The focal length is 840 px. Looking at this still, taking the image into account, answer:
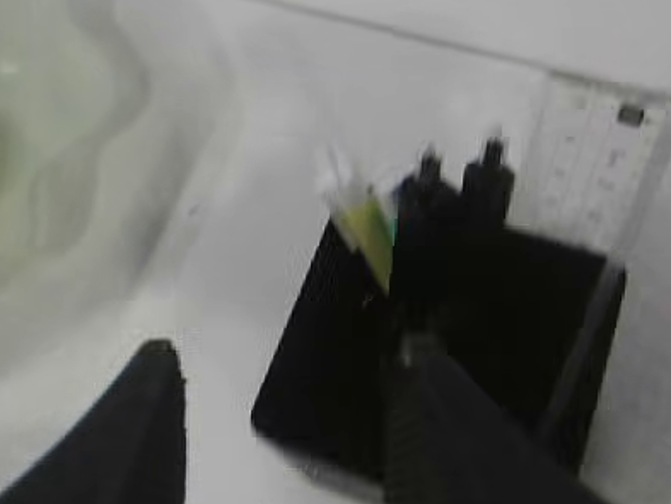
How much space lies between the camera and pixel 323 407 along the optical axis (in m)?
0.207

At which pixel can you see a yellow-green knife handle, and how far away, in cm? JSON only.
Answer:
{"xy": [364, 228], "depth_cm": 21.0}

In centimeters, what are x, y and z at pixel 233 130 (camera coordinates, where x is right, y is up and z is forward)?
(-4.4, 5.2, 35.3)

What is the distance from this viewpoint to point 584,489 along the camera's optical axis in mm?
84

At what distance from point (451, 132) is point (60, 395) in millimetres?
185

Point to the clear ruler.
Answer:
(595,166)

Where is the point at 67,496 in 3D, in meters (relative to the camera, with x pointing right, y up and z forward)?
(-0.025, -0.023, 0.079)

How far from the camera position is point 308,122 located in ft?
1.152

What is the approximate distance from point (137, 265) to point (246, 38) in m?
0.115

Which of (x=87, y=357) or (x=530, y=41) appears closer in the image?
(x=87, y=357)

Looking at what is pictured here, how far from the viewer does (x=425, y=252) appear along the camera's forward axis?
0.211 meters

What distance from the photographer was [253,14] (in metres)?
0.375

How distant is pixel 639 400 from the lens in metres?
0.296

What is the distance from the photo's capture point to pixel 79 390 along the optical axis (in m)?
0.320

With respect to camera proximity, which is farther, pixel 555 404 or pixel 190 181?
pixel 190 181

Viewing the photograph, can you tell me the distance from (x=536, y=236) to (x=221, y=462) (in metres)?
0.152

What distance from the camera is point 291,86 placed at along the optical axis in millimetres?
358

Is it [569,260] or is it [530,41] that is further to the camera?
[530,41]

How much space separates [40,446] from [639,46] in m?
0.283
